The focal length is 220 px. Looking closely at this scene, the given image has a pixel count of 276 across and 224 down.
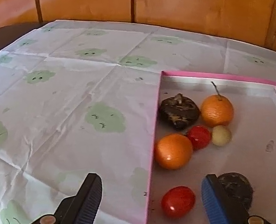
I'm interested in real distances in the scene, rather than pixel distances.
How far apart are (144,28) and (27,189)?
0.46 m

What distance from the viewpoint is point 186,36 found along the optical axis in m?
0.48

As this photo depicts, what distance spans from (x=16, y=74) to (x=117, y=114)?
253 mm

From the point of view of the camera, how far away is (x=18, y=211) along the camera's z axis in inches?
6.97

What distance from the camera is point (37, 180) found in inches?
8.08

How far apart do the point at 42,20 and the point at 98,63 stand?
19.28 inches

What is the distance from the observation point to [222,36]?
0.52 m

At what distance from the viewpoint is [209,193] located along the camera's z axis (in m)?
0.10

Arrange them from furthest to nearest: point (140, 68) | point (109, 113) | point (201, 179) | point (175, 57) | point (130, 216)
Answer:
point (175, 57) > point (140, 68) > point (109, 113) > point (201, 179) > point (130, 216)

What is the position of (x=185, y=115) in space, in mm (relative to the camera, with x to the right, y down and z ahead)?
(54, 4, 244)

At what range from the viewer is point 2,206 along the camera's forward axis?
18.2cm

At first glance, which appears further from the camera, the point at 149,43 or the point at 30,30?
the point at 30,30

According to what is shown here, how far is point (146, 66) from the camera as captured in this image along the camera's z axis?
0.37 m

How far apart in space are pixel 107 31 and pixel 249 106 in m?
0.39

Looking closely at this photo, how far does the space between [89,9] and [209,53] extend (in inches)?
15.94

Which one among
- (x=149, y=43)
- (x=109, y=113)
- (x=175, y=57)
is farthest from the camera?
(x=149, y=43)

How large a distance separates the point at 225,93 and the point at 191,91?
5.3 cm

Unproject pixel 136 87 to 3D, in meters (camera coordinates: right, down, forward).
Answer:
(-0.003, -0.037, 0.328)

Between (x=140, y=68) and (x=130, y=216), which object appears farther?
(x=140, y=68)

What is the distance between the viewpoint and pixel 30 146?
24.2 cm

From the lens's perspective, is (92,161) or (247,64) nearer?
(92,161)

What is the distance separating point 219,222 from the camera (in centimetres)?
7.8

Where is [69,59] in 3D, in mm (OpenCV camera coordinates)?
(-137, -105, 413)
